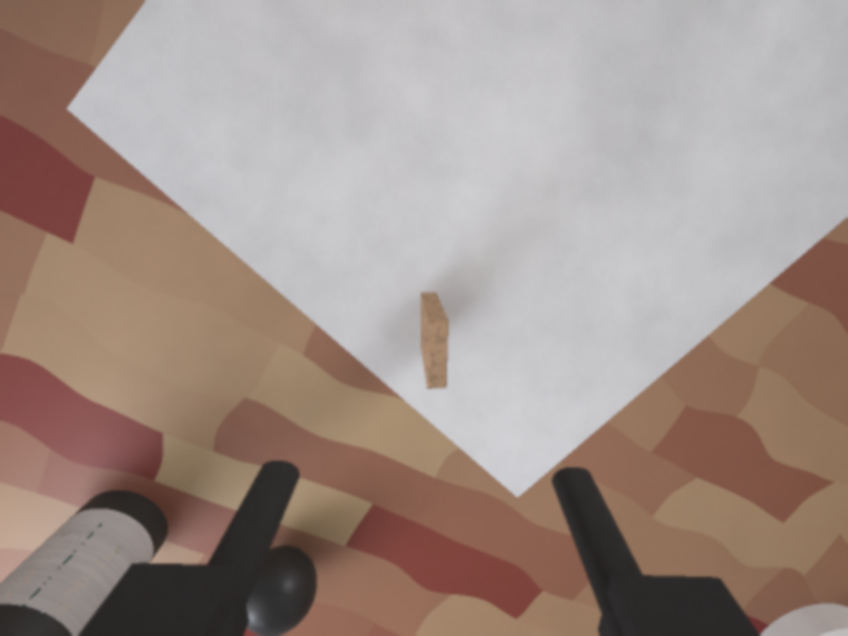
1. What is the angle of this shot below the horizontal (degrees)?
74
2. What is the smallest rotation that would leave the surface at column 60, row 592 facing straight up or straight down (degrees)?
90
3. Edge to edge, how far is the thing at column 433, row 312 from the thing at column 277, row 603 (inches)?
5
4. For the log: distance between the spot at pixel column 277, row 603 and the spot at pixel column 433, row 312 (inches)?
7
